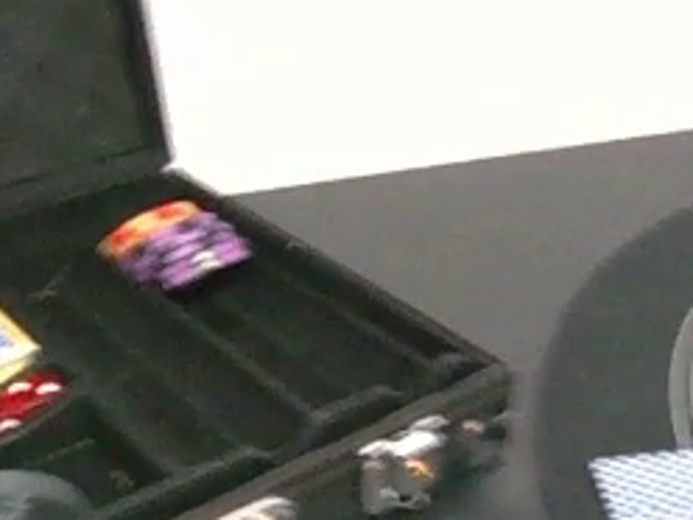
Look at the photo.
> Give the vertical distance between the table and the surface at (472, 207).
It's 0.000 m up.
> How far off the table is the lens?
The camera is at 0.208 m.
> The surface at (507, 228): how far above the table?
Its height is 0.000 m.
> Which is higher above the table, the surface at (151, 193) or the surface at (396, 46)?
It's the surface at (396, 46).
